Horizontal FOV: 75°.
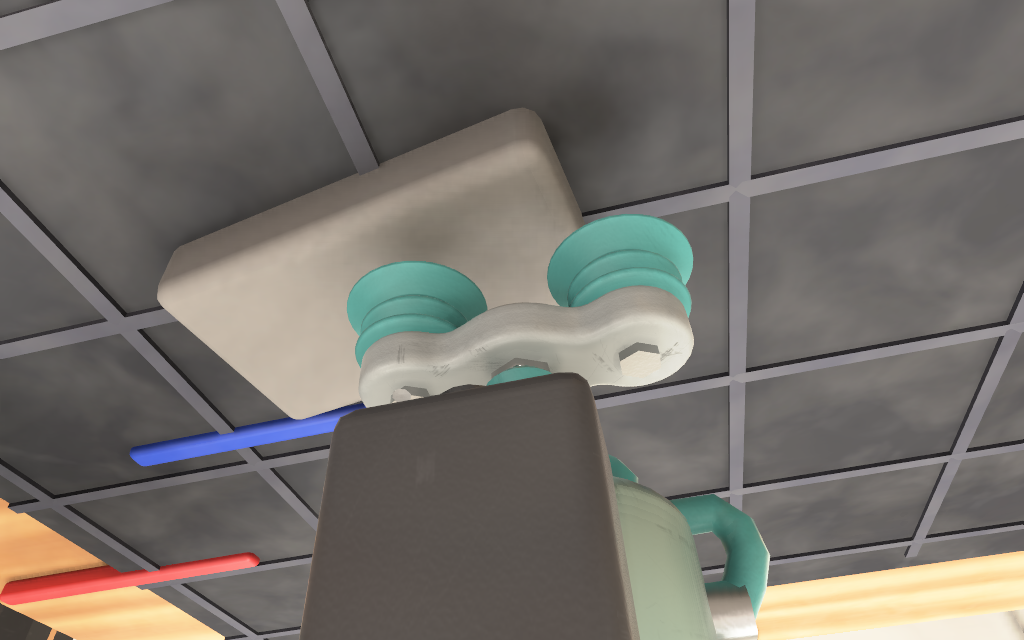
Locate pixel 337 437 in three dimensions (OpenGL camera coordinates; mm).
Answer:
(-20, -14, -78)

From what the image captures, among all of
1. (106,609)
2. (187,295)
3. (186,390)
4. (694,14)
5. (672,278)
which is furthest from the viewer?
(106,609)

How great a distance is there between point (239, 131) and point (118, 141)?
3.2 cm

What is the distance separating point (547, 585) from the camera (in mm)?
61

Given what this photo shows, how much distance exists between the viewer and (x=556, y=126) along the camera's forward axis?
7.00 inches

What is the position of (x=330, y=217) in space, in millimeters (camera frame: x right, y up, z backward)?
(-48, 27, -175)

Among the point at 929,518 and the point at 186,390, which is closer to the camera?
the point at 186,390

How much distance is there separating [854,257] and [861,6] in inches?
3.33

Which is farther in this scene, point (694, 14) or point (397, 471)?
point (694, 14)

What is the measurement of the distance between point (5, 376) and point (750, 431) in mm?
289

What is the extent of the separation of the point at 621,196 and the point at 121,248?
15.0cm

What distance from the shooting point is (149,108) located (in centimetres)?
16.8

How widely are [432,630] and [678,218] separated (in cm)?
16.4

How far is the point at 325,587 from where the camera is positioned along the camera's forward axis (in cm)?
6.6

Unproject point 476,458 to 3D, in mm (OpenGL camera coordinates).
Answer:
(-4, -15, -71)

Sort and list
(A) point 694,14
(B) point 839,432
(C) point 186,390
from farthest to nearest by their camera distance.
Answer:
1. (B) point 839,432
2. (C) point 186,390
3. (A) point 694,14

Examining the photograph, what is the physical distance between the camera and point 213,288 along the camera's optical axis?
18.5cm

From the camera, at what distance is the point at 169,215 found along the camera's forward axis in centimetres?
19.2

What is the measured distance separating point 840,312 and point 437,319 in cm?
16.3

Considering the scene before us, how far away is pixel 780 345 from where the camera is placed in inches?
9.73

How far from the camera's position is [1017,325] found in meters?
0.243

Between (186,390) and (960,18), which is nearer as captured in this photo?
(960,18)

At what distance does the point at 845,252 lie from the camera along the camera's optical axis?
0.215m
